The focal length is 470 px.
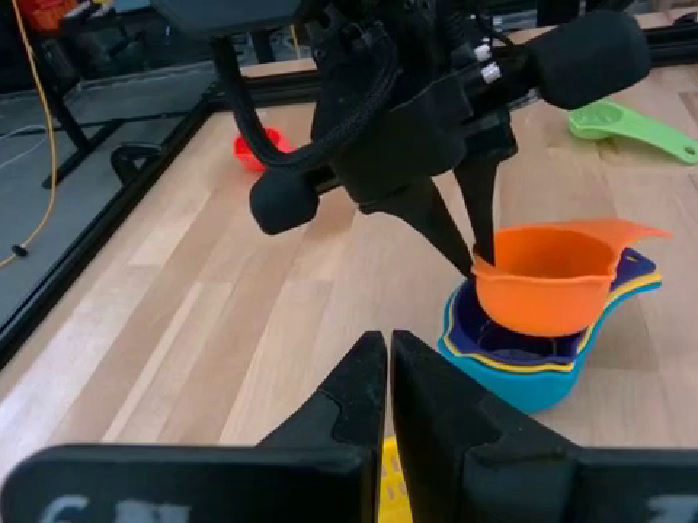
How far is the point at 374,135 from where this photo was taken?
0.168 metres

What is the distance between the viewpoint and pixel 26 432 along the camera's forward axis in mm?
359

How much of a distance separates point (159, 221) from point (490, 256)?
42.4 centimetres

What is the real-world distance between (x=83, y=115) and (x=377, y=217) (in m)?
3.837

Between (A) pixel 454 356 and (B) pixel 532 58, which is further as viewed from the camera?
(A) pixel 454 356

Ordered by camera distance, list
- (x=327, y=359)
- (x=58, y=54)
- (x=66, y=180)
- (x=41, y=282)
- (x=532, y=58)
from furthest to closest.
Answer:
(x=58, y=54), (x=66, y=180), (x=41, y=282), (x=327, y=359), (x=532, y=58)

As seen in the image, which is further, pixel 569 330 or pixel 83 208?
pixel 83 208

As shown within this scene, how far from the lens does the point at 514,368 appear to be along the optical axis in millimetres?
258

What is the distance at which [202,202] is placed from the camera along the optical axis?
56.1 centimetres

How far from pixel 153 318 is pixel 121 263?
112mm

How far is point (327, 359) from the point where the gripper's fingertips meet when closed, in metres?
0.254

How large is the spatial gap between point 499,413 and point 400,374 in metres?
0.024

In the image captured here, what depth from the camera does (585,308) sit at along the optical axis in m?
0.231

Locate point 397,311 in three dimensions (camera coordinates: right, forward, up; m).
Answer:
(0.039, 0.377, -0.040)

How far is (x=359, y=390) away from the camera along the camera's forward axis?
0.244ft

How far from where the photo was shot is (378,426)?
6.5cm

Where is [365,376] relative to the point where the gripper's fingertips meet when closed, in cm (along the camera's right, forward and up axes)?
(-0.5, -3.0, 0.1)

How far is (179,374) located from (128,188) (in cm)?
31.8

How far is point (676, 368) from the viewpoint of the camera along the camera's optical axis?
0.976ft

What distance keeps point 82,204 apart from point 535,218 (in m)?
2.718

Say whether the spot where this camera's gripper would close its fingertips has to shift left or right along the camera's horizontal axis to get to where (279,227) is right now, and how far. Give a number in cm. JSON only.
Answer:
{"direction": "left", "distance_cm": 4.4}

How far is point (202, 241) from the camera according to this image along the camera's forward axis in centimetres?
50.1

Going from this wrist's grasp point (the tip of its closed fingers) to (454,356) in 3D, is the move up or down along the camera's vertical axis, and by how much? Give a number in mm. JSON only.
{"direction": "down", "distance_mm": 35}

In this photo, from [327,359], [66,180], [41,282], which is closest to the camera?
[327,359]

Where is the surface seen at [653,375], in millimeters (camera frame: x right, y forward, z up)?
(192, 297, -72)

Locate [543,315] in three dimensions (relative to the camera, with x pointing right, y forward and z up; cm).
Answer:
(9.6, 23.4, -2.7)

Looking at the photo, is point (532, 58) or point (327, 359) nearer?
point (532, 58)
